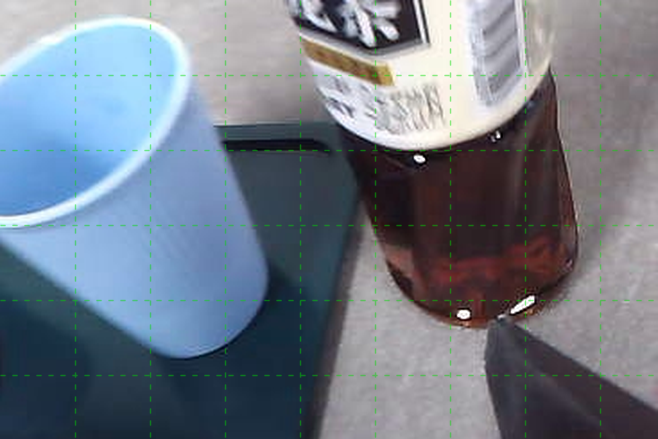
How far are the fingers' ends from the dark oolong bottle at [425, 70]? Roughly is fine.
8 cm
